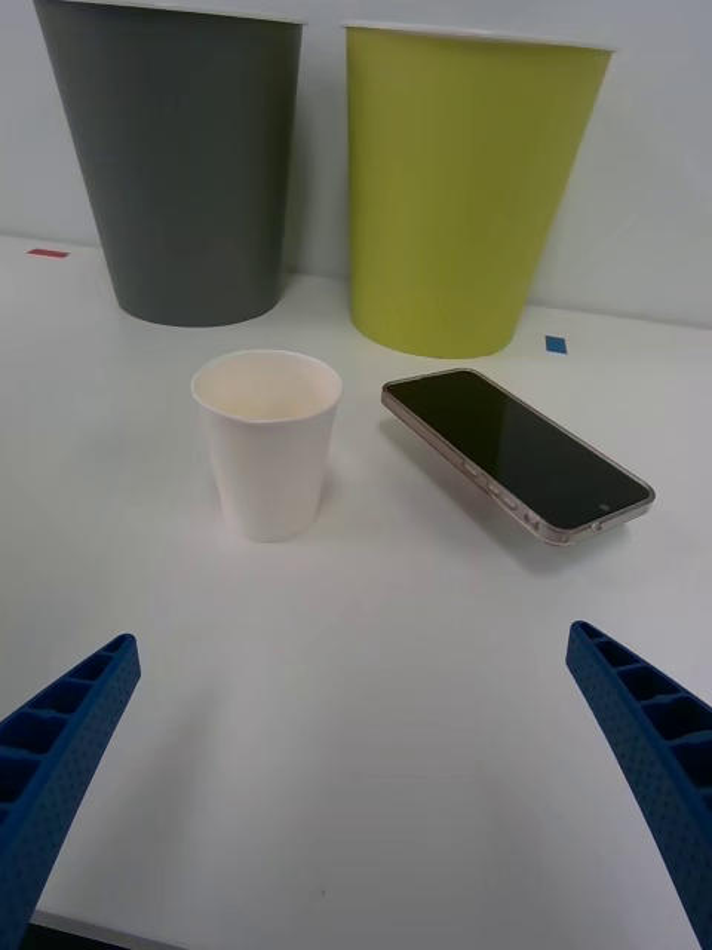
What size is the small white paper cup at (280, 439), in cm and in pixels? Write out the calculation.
Actual size ≈ 9.6 cm
Edges: (258, 351), (303, 528)
Apparent size = √((303 - 258)² + (528 - 351)²) = 183 px
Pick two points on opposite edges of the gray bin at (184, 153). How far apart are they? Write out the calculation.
Actual size ≈ 23.1 cm
Edges: (142, 318), (168, 11)
Apparent size = √((168 - 142)² + (318 - 11)²) = 308 px
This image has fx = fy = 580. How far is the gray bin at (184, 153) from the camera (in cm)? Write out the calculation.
Distance = focal length × actual size / apparent size = 580 × 23.1 / 308 = 43.5 cm
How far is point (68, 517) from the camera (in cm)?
31.5
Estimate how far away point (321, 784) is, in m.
0.211
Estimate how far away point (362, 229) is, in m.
0.484
